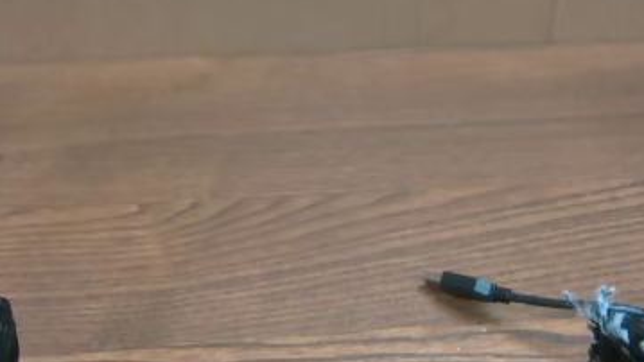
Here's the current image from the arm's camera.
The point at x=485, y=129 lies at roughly 48.0 cm from the camera.
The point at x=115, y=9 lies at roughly 57.4 cm from the camera.
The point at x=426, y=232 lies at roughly 37.7 cm from the camera.
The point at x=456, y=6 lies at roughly 60.2 cm from the camera.
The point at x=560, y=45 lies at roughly 62.1 cm from the camera.
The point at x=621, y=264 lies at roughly 35.3 cm from the camera.
